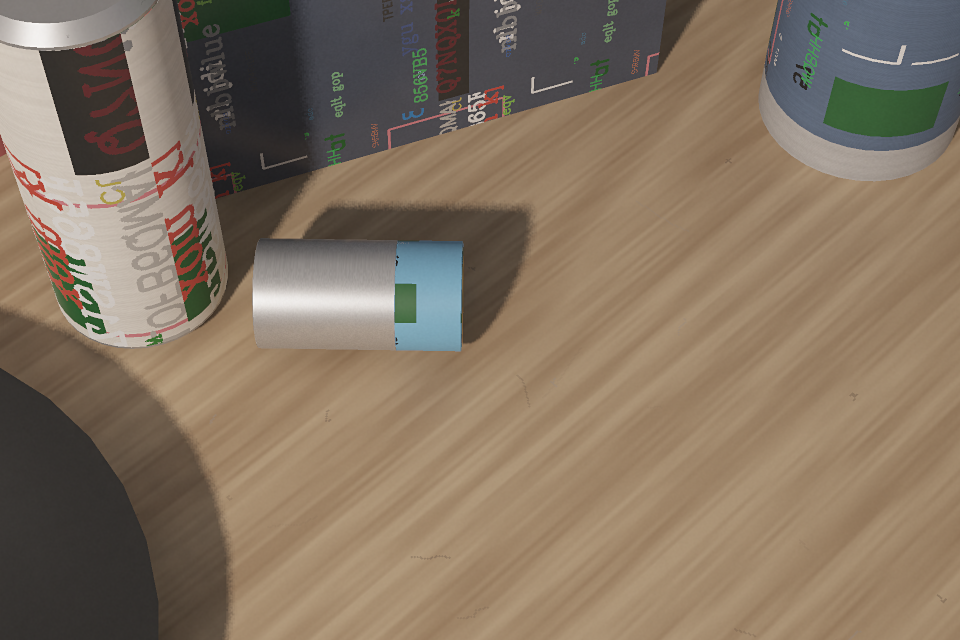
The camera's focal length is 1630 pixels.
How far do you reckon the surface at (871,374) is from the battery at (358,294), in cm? It comes to 15.7 cm.
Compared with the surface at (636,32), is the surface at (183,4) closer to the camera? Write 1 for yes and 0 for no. 1
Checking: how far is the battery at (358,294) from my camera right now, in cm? Roughly 47.0 cm.
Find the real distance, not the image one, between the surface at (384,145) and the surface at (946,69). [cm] Roughly 18.0 cm.
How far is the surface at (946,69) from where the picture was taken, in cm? Roughly 49.8 cm.
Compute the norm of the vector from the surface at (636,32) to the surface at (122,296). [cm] approx 19.4 cm
